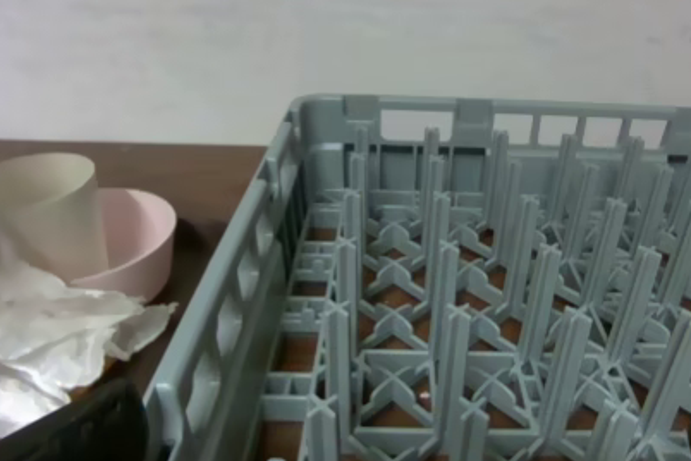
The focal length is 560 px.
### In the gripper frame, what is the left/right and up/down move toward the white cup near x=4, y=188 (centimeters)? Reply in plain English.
The in-plane displacement from the gripper axis to the white cup near x=4, y=188 amounts to 25.1 cm to the left and 5.1 cm down.

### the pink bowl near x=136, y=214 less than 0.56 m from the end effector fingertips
yes

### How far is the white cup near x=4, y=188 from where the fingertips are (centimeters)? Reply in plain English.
Straight-line range from the fingertips to the white cup near x=4, y=188: 35.4 cm.

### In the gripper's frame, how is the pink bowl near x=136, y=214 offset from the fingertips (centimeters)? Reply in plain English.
The hand-frame displacement from the fingertips to the pink bowl near x=136, y=214 is 19.5 cm to the left, 8.7 cm down and 28.8 cm forward.

